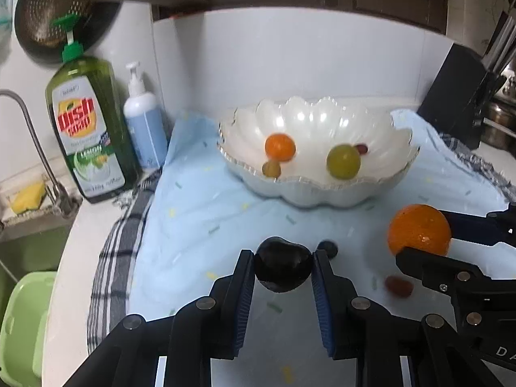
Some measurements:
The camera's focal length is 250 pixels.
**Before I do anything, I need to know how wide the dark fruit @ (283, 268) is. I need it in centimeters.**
3

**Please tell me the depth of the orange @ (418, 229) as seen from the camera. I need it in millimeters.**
133

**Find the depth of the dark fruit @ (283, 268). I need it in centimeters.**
11

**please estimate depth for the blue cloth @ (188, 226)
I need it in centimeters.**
28

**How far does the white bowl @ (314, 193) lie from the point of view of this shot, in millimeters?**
253

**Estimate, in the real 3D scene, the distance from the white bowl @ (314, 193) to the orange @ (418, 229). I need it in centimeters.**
13

